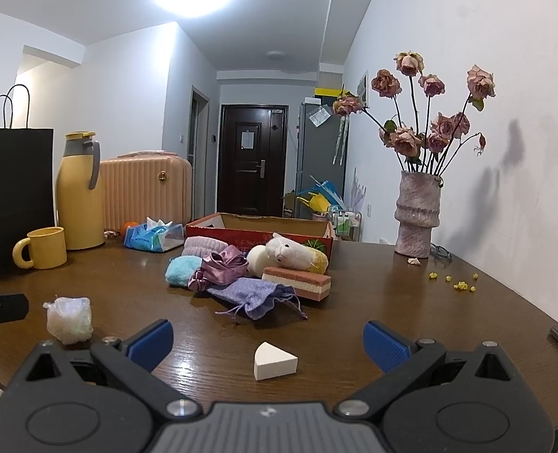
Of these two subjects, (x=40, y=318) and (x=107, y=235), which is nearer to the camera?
(x=40, y=318)

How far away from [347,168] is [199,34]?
2.522 meters

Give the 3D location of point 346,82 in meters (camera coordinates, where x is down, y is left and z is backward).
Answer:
(-1.836, -0.848, -3.311)

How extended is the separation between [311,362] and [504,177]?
71.5 centimetres

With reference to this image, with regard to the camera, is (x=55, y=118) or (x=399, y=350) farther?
(x=55, y=118)

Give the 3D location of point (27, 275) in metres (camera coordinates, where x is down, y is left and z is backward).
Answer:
(0.089, 0.526, -0.436)

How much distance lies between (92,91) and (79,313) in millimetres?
3660

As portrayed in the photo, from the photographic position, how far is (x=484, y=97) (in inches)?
20.62

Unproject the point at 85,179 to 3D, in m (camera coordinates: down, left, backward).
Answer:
(-0.131, 0.489, -0.619)

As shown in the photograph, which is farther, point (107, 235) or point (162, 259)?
point (107, 235)

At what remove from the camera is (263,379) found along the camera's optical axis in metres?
0.264

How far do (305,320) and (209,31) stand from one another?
3768mm

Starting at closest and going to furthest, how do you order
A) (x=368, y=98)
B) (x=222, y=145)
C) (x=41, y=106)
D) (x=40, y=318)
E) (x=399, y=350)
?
(x=399, y=350), (x=40, y=318), (x=368, y=98), (x=41, y=106), (x=222, y=145)

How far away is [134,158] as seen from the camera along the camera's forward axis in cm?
78.2

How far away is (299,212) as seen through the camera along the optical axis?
341.4cm

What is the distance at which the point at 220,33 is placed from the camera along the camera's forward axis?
305.4cm

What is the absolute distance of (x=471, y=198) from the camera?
0.784m

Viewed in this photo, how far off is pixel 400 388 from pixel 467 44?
3.743 feet

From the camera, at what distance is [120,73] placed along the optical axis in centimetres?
271.2

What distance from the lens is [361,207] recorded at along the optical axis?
242.6cm

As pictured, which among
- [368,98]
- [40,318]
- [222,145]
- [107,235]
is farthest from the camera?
[222,145]

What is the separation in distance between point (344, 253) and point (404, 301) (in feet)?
0.948

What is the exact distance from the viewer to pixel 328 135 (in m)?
3.240
